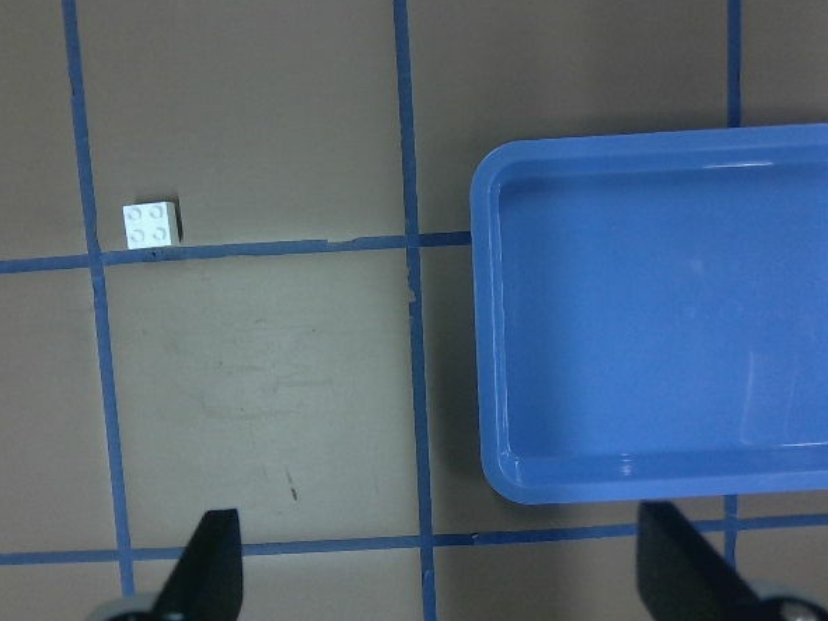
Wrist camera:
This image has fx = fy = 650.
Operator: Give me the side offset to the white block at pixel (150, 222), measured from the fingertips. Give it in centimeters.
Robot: 18.4 cm left
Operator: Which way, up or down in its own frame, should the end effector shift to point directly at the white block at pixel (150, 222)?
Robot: up
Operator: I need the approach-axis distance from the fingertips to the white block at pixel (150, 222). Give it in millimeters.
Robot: approximately 320 mm
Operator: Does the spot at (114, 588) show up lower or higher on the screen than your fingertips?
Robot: lower
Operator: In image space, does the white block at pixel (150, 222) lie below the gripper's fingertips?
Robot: no
